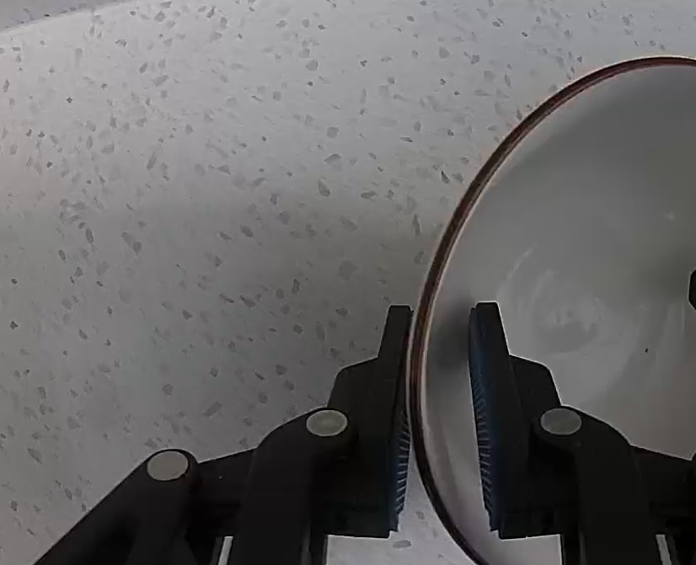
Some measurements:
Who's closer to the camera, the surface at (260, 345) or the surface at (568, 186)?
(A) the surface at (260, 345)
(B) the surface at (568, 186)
B
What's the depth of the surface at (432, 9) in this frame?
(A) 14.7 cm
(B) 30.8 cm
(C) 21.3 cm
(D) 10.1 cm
C
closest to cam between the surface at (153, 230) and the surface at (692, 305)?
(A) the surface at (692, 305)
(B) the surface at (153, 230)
A
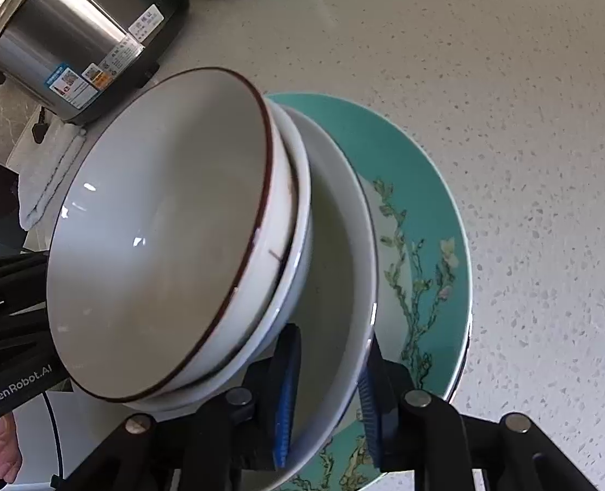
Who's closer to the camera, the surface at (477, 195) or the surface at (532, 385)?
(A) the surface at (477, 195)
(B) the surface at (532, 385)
B
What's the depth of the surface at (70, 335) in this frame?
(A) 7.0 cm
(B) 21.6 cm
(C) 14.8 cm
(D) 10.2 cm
D
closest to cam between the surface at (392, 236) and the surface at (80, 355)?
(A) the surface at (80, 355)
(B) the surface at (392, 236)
A
